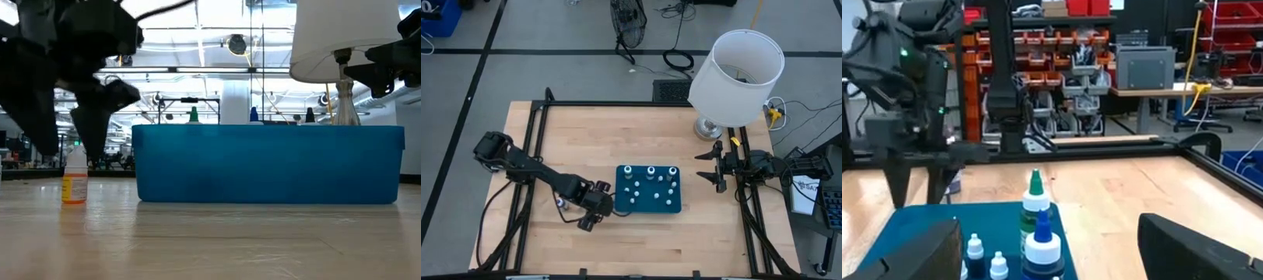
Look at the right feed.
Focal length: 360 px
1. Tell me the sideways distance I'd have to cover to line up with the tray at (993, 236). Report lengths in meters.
0.040 meters to the left
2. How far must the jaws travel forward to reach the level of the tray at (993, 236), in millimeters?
approx. 276 millimeters
